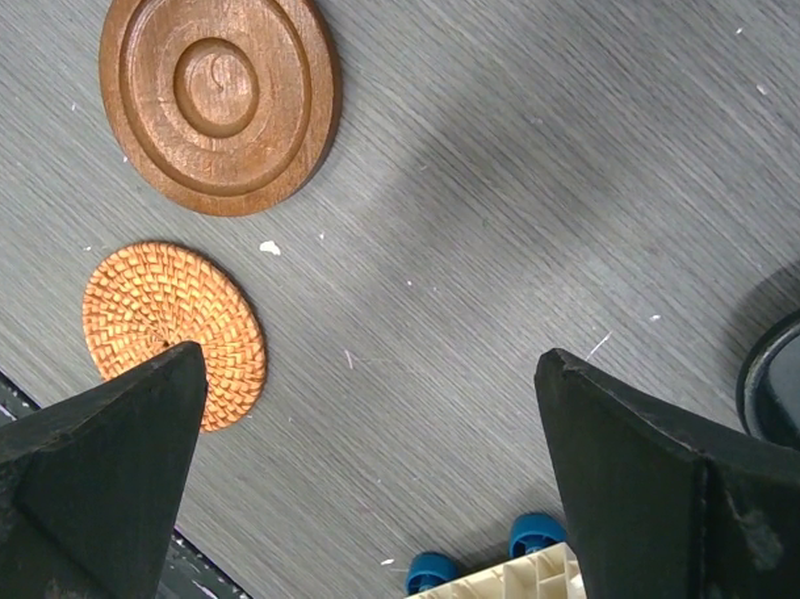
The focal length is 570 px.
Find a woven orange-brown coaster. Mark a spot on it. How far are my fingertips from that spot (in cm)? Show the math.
Where the fingertips would meet: at (369, 360), depth ≈ 14.9 cm
Woven orange-brown coaster: at (160, 300), depth ≈ 29.0 cm
Forward = object depth - fingertip depth = 29.0 - 14.9 = 14.1 cm
Right of the fingertips ≈ -10.9 cm
Down from the fingertips ≈ -1.3 cm
Total distance = √(forward² + right² + down²) = √(14.1² + (-10.9)² + (-1.3)²) = 17.9 cm
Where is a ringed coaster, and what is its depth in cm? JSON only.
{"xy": [214, 59], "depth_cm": 23.9}
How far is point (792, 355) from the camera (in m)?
0.222
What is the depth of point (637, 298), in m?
0.231
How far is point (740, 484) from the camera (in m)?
0.067
